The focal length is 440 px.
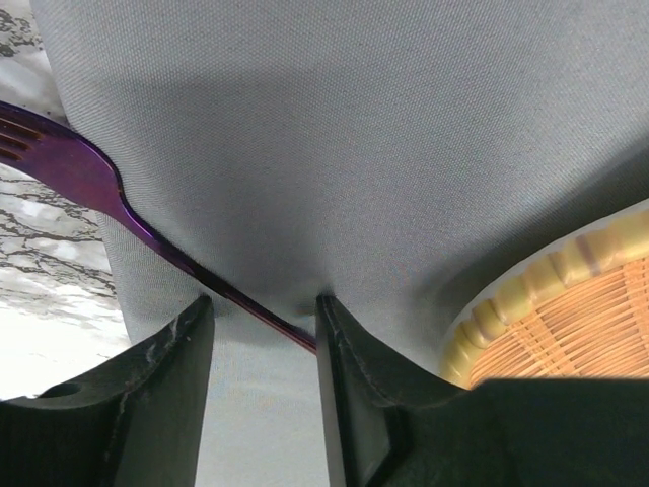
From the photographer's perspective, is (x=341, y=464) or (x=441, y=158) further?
(x=441, y=158)

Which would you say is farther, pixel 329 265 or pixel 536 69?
pixel 329 265

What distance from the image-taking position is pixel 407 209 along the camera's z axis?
0.120 meters

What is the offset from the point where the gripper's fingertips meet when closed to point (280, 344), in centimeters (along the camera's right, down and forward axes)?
(0.3, 1.7, 1.5)

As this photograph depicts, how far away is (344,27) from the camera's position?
3.40 inches

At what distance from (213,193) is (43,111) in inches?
1.74

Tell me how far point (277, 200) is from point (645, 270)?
0.328ft

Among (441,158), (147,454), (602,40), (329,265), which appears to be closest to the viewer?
(147,454)

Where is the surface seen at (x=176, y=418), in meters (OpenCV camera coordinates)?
(-0.030, 0.036, 0.087)

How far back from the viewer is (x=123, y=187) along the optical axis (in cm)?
11.2

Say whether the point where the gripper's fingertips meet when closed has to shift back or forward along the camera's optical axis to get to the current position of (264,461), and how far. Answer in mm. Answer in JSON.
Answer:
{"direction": "forward", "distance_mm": 91}

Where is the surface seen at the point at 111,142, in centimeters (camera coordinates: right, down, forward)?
(-5.2, -2.5, 10.3)

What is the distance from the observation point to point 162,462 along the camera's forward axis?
77mm

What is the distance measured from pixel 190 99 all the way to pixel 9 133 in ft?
0.155

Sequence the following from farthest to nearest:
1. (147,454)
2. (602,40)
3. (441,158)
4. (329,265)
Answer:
1. (329,265)
2. (441,158)
3. (602,40)
4. (147,454)

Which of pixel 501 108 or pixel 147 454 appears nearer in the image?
pixel 147 454

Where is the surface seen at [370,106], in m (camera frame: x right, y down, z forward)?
(0.010, -0.030, 0.099)

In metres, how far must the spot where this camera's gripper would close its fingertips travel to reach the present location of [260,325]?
0.010

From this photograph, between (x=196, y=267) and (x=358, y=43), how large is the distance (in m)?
0.079

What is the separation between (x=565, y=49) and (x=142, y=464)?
0.108 metres

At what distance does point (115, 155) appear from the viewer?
0.345 feet

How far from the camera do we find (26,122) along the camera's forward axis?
98 mm

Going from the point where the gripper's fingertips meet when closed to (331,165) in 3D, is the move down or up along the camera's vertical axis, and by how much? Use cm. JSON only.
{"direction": "up", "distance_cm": 4.0}

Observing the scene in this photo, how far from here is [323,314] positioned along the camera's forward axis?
0.124 m

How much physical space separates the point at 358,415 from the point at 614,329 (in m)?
0.116

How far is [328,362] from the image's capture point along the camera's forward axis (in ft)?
0.345

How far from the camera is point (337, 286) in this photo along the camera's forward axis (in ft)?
0.465
